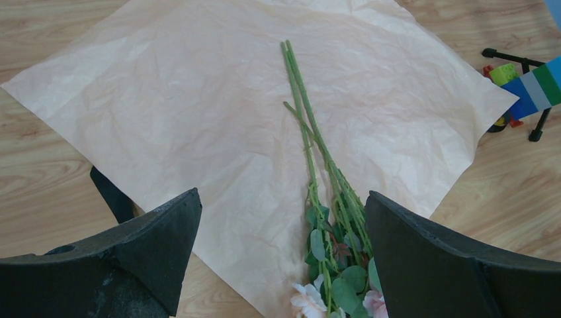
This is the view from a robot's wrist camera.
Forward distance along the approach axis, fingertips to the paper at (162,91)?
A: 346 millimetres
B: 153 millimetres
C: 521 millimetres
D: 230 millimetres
D: 230 millimetres

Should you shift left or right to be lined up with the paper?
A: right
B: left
B: left

